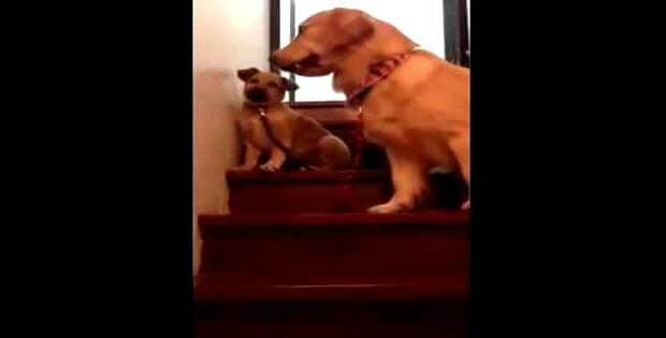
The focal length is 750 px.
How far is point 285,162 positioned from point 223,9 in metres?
0.47

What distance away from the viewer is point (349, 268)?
1.72 m

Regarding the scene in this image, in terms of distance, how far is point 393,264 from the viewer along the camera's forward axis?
172 centimetres

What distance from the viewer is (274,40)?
3055mm

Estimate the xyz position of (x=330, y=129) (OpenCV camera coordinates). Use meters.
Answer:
(-0.01, -0.14, 2.66)

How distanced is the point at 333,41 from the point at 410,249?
0.66 m

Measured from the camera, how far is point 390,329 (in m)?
1.52

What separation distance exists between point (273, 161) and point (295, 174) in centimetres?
11

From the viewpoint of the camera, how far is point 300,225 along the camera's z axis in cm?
175

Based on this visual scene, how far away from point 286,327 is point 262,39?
1.62 metres

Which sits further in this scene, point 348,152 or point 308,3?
point 308,3

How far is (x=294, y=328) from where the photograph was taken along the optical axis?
4.99 feet

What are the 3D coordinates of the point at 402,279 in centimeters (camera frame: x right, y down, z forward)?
(15, 24, 164)

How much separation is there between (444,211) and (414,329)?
37cm

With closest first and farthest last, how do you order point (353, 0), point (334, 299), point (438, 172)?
1. point (334, 299)
2. point (438, 172)
3. point (353, 0)

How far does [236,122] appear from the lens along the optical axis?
2.26 metres

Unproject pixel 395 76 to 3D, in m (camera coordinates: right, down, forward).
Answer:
(0.16, -0.24, 1.97)

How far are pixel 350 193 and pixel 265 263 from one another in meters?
0.42

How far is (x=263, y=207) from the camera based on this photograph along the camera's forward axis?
210 centimetres

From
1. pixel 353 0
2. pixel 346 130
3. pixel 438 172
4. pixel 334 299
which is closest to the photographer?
pixel 334 299

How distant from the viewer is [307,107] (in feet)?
9.58

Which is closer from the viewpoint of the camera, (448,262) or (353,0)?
(448,262)
